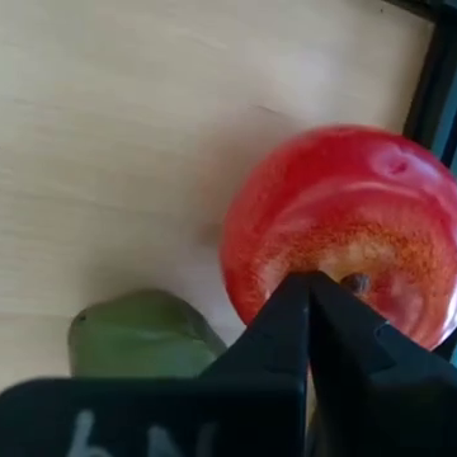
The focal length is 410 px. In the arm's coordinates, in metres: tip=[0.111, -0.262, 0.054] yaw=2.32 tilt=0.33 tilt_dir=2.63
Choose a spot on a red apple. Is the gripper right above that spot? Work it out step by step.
Red apple: pixel (352, 229)
Spot straight below the gripper: (231, 233)
Gap right in the picture ≈ 0.016 m
Gap up in the picture ≈ 0.018 m
Picture right, in the arm's axes = (cos(yaw), sin(yaw)) = (cos(2.32), sin(2.32)) = (-0.681, 0.732)
Picture up, in the arm's axes = (-sin(yaw), cos(yaw)) = (-0.732, -0.681)
Move = gap right × picture right + gap up × picture up = 0.016 × (-0.681, 0.732) + 0.018 × (-0.732, -0.681) = (-0.024, -0.001) m
New position = tip + move = (0.111, -0.262) + (-0.024, -0.001) = (0.087, -0.263) m
Distance to move = √((-0.024)² + (-0.001)²) = 0.024 m
Lined up (within 0.02 m)? 0.024 ≥ 0.02, so no
